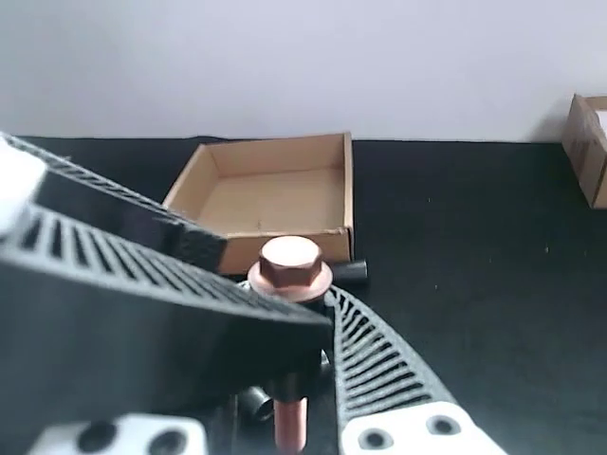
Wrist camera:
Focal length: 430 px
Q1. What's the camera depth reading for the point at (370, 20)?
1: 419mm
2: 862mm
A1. 1

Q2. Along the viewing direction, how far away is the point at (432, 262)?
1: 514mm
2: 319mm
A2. 2

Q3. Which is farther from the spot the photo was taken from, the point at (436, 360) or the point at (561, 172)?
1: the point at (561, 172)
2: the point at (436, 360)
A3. 1

